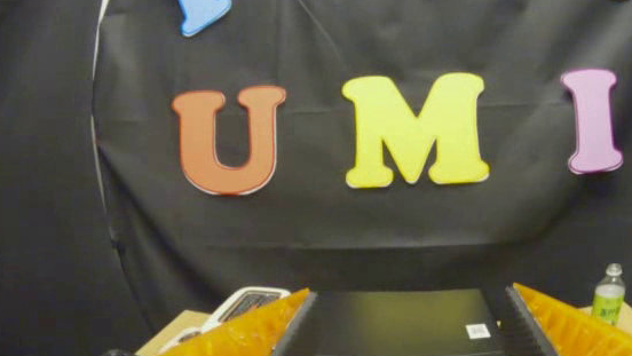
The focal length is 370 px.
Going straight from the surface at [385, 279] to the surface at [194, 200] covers 54 centimetres.
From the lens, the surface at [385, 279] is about 88 centimetres away.
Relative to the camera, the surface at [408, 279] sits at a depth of 87 centimetres.
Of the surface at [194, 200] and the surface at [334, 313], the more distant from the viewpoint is the surface at [194, 200].
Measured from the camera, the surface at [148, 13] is 94 centimetres away.
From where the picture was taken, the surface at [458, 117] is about 83 centimetres away.
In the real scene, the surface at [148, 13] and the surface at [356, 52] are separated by 68 centimetres, point to point.
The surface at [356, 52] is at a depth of 87 centimetres.
